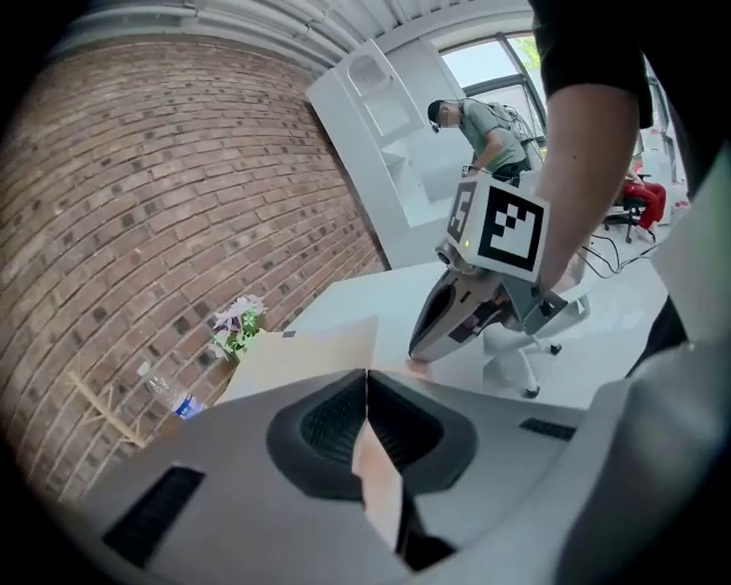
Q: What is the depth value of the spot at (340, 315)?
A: 513mm or so.
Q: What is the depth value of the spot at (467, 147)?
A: 1407mm or so.
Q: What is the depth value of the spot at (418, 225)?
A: 1018mm or so.
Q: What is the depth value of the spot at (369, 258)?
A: 1179mm or so.
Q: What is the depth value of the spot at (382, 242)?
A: 1223mm or so.
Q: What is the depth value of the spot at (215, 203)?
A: 446mm or so.
